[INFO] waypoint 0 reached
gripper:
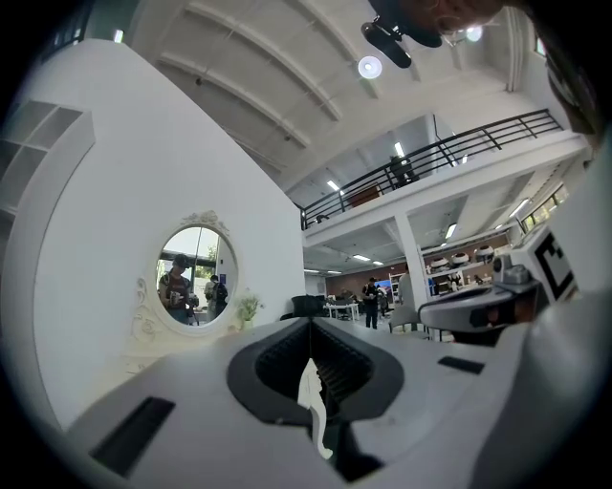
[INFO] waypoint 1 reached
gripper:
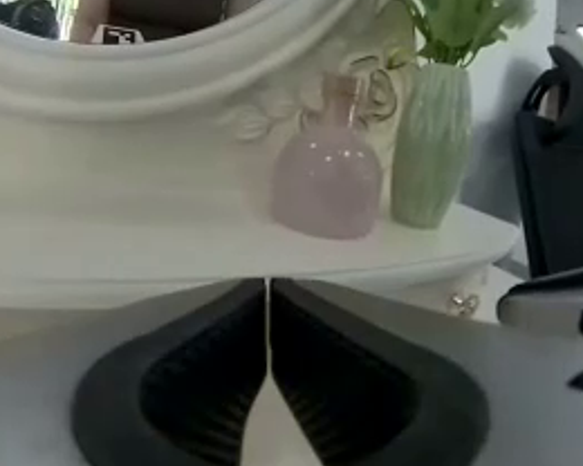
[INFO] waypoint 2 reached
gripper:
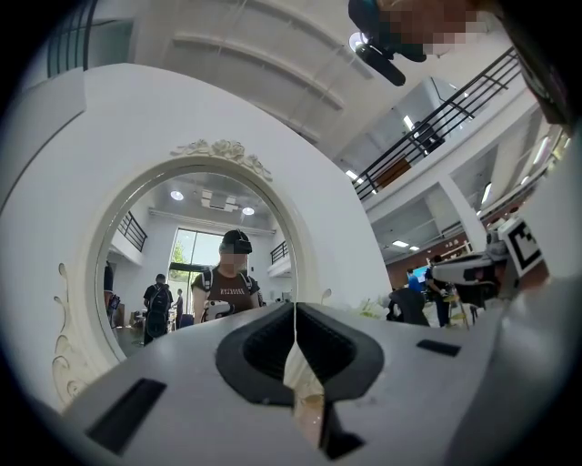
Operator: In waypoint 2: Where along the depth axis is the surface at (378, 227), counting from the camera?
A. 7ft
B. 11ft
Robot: B. 11ft
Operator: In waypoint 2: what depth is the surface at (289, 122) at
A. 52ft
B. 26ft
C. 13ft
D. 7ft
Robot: C. 13ft
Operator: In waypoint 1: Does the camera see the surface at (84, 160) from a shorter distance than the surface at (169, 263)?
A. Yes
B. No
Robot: B. No
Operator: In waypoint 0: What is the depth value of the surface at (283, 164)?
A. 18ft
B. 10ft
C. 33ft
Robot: A. 18ft
